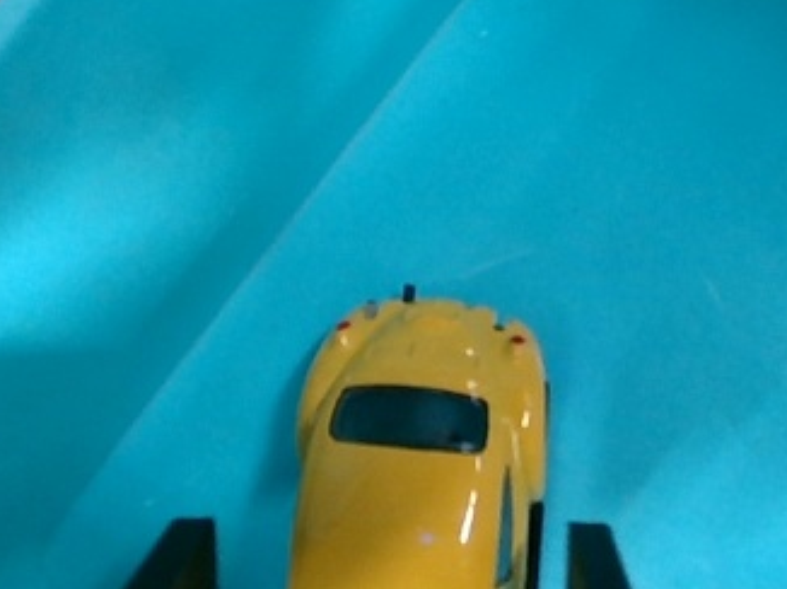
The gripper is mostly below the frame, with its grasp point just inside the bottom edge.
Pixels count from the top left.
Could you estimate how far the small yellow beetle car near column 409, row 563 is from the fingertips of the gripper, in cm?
1.7 centimeters
